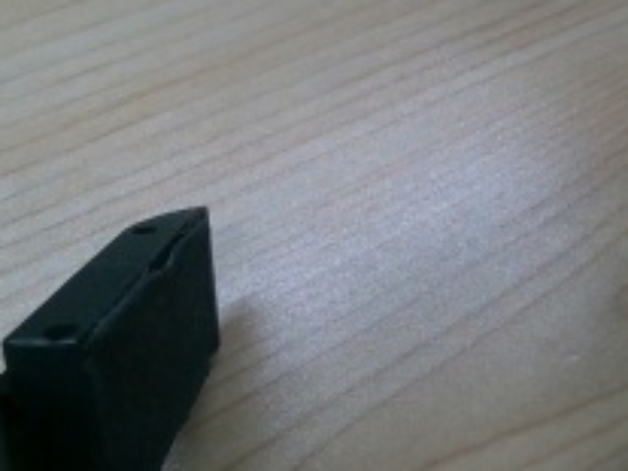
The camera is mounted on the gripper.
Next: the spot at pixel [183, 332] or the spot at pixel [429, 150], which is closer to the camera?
The spot at pixel [183, 332].
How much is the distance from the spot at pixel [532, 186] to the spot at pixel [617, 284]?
Somewhere around 2.2 centimeters.
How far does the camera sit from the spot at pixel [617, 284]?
Maybe 10.5 centimeters.
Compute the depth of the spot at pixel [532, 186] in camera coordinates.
Approximately 11.4 centimeters.
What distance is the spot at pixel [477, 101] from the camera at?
Looks like 12.3 centimeters.
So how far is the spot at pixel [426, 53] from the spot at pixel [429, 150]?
Around 2.3 centimeters, point to point.
